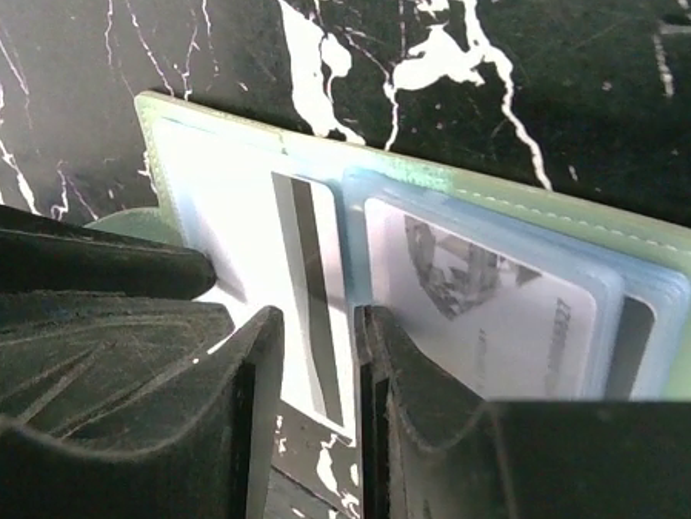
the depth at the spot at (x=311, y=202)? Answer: Estimated at 146 mm.
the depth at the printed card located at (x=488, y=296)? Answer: Estimated at 123 mm.
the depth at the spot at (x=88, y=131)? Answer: Estimated at 202 mm.
